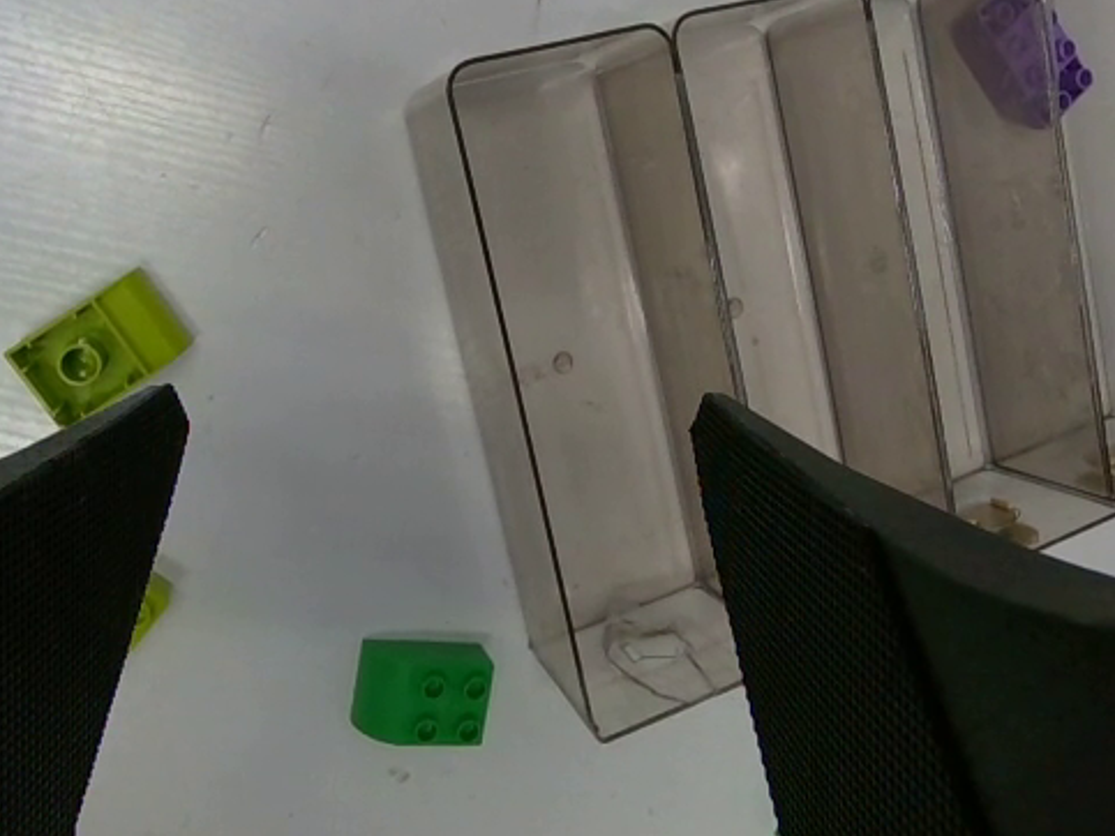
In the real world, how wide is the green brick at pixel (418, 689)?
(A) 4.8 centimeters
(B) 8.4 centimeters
(A) 4.8 centimeters
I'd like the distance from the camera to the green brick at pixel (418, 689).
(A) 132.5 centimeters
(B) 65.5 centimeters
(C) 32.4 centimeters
(C) 32.4 centimeters
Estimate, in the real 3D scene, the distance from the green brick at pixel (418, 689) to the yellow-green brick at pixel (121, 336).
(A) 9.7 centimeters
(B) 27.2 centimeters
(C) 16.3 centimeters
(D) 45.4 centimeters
(C) 16.3 centimeters
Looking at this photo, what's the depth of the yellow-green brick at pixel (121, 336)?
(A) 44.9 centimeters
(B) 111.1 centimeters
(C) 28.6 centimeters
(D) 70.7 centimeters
(C) 28.6 centimeters
